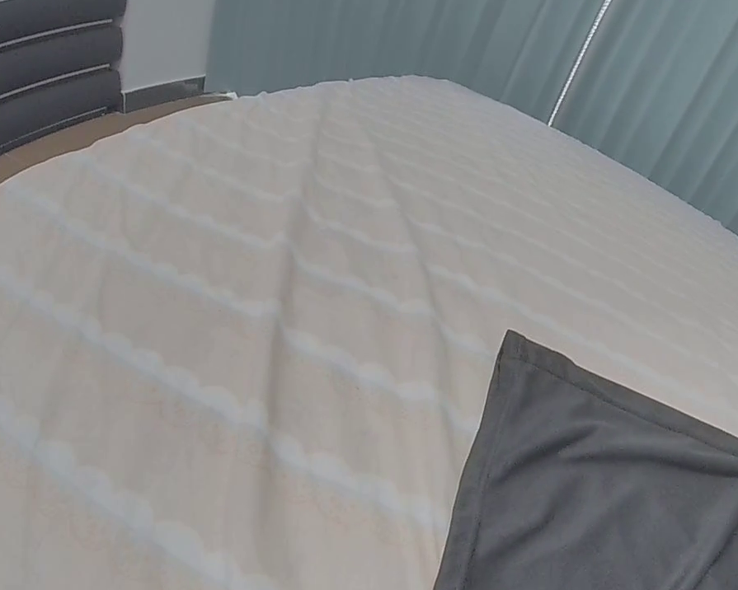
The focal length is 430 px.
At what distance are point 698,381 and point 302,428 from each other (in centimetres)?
39.0

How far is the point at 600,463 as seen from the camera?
0.241m

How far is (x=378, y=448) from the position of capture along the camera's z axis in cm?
24.0

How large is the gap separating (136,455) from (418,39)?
5.796 ft

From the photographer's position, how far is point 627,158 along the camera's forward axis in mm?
1375

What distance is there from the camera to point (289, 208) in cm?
43.5

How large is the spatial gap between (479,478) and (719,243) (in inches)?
39.82

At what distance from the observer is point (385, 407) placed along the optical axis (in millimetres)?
265

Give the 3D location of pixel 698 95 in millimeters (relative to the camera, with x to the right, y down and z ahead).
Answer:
(1034, -767, 1157)

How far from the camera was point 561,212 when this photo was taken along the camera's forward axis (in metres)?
0.621

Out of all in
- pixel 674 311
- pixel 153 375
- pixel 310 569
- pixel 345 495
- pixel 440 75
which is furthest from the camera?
pixel 440 75

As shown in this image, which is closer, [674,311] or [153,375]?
[153,375]

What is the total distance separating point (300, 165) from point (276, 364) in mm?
313

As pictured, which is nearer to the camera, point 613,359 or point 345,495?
point 345,495

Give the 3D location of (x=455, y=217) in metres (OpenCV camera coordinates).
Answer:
(0.096, -0.091, 0.503)

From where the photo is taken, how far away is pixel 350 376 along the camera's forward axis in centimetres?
28.0

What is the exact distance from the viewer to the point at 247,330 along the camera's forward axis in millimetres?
299

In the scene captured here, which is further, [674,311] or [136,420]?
[674,311]

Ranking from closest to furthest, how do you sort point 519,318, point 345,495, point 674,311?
point 345,495 → point 519,318 → point 674,311

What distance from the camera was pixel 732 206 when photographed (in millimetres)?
1219

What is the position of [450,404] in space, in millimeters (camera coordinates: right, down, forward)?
(52, 71, 274)

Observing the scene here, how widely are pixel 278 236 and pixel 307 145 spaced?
0.774 feet

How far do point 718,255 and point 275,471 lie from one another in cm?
98.1
